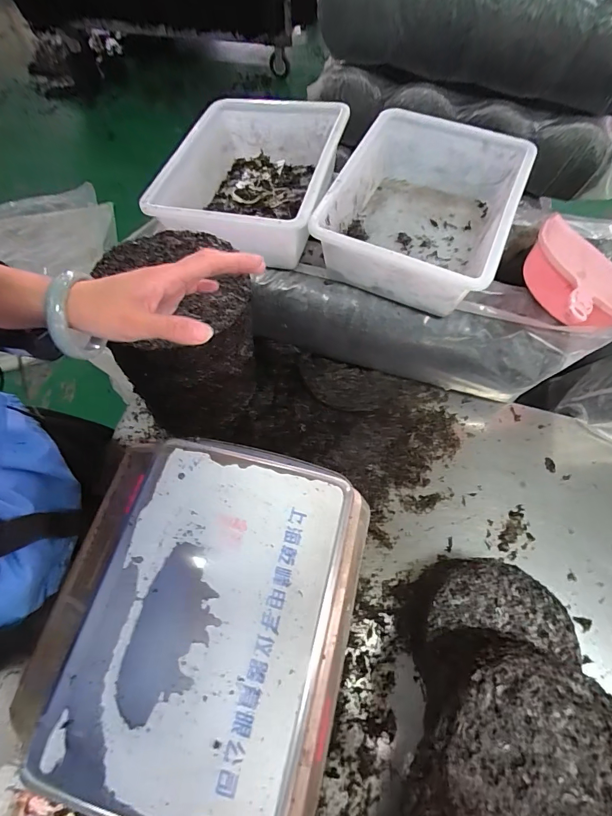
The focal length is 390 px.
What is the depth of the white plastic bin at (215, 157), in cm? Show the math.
Endpoints: (335, 102), (270, 268)
Real size ≈ 32.8 cm
Size in the image = √((335 - 270)² + (268 - 102)²) = 178 px
Distance = focal length × real size / size in the image = 390 × 32.8 / 178 = 71.9 cm
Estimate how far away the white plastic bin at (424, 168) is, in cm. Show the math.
Endpoints: (446, 120), (384, 297)
Real size ≈ 32.6 cm
Size in the image = √((446 - 384)² + (297 - 120)²) = 188 px
Distance = focal length × real size / size in the image = 390 × 32.6 / 188 = 67.6 cm
